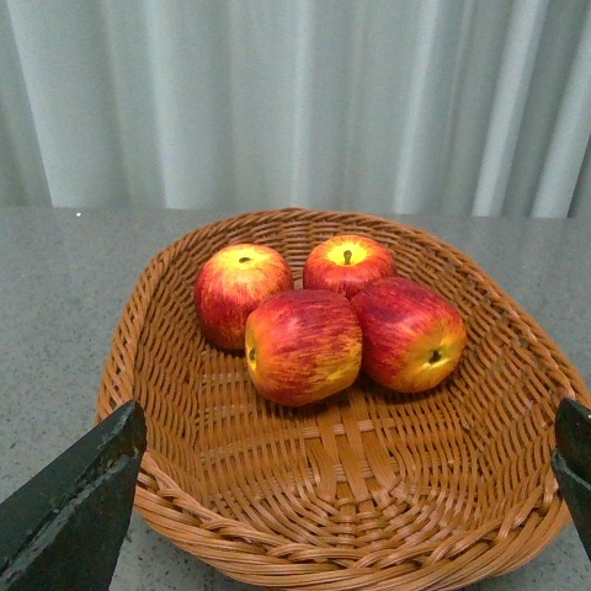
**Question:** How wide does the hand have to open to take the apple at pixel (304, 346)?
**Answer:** 6.6 cm wide.

